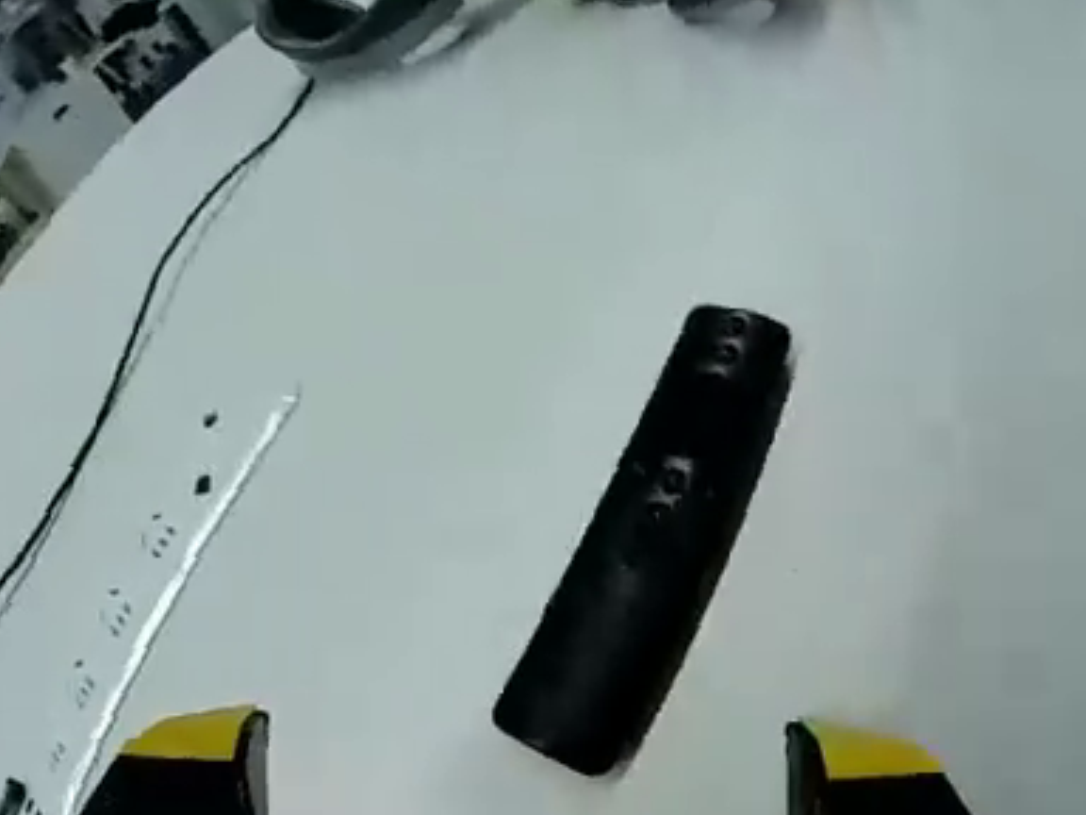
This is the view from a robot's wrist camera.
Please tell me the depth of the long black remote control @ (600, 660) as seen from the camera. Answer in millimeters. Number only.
154
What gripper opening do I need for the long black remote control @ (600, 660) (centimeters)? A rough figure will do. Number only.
4
